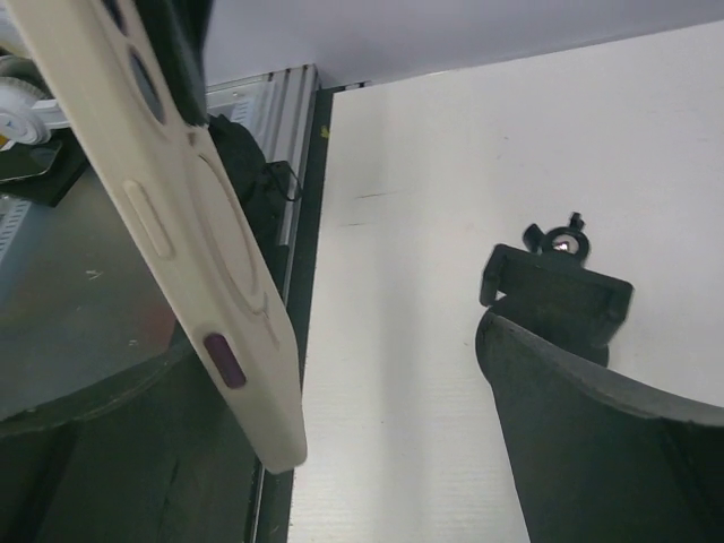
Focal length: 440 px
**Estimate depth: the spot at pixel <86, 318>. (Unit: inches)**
21.7 inches

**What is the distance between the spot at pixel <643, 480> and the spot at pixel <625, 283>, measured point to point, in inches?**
7.2 inches

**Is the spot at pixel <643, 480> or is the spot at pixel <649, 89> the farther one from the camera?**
the spot at pixel <649, 89>

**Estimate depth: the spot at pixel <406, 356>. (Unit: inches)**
16.8 inches

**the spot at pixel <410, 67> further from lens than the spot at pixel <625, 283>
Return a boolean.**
true

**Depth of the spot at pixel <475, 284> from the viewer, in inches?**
17.6 inches

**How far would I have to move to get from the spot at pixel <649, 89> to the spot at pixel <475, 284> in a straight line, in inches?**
12.8 inches

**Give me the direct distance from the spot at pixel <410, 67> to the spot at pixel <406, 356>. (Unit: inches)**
19.5 inches

